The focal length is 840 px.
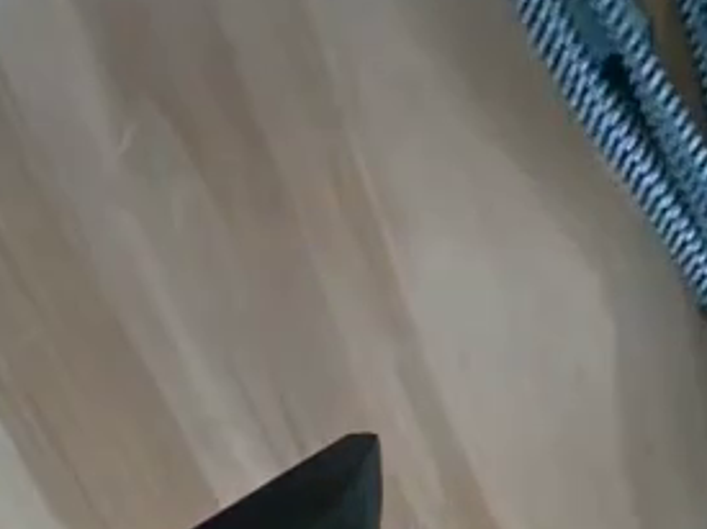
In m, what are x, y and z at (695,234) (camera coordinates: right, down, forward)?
(0.058, -0.005, 0.134)

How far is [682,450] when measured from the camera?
0.16 metres

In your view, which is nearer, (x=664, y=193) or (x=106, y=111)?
(x=664, y=193)

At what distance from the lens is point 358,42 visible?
14.4cm

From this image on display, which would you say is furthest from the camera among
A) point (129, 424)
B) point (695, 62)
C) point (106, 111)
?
point (129, 424)

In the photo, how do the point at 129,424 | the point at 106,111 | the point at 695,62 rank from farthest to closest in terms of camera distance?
1. the point at 129,424
2. the point at 106,111
3. the point at 695,62

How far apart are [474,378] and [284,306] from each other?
0.04m

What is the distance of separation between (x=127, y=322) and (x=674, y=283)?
0.10 metres

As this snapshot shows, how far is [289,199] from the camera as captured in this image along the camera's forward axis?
155mm

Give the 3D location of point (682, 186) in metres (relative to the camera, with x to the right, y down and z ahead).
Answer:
(0.054, -0.013, 0.132)

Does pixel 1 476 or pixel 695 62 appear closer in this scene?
pixel 695 62

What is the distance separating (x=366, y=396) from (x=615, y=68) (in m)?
0.08

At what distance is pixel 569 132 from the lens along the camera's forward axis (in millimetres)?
144

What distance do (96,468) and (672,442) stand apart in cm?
11.8

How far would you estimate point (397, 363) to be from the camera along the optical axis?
164 mm

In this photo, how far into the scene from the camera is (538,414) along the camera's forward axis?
164mm

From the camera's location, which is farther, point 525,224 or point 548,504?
point 548,504

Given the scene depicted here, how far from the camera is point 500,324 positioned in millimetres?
159

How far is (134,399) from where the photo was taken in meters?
0.17

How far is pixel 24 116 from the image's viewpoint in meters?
0.15

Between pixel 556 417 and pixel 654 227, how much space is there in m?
0.04

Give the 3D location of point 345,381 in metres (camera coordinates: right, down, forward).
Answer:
(-0.001, 0.023, 0.166)

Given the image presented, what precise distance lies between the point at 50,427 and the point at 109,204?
0.162 ft
